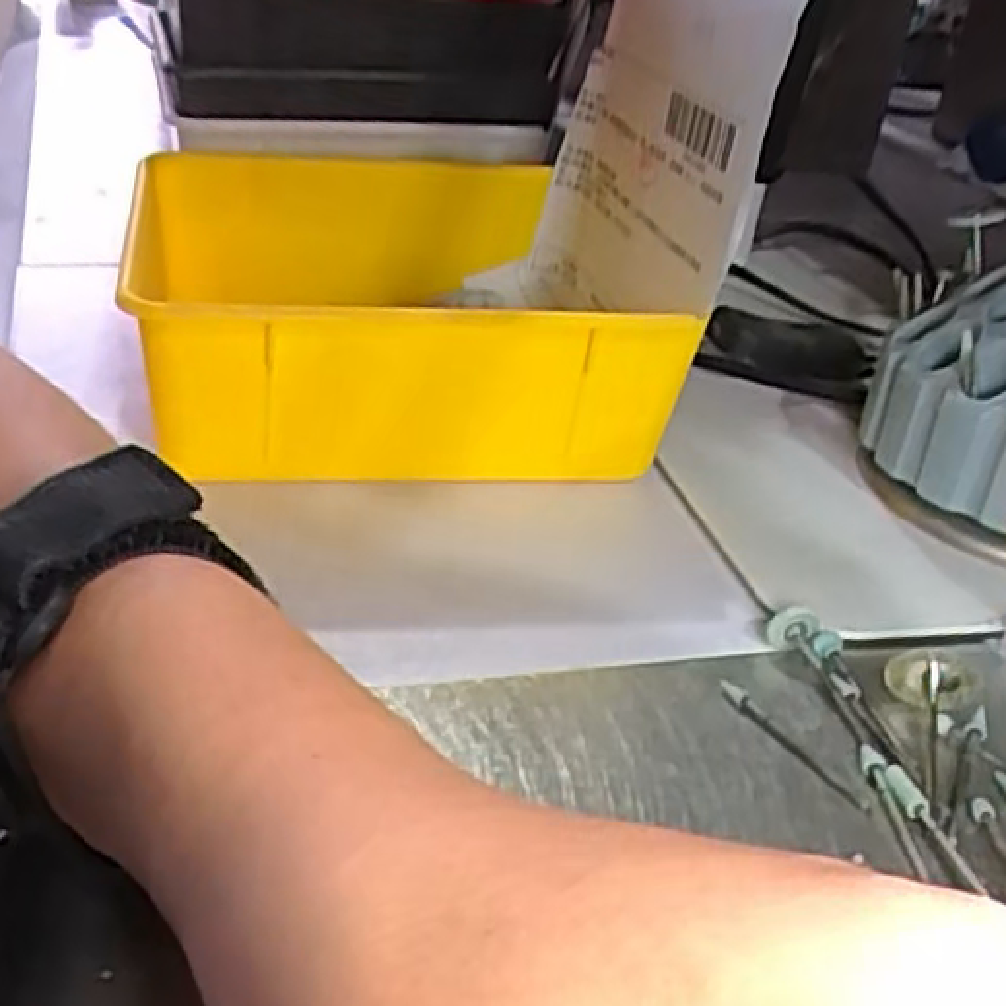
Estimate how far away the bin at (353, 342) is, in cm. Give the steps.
Edge pixels: (132, 315), (704, 319)
Actual span ≈ 20.6 cm
Apparent span = √((704 − 132)² + (319 − 315)²) = 572 px
Focal length ≈ 1160 px
Depth = focal length × actual span / apparent span = 1160 × 20.6 / 572 = 41.8 cm
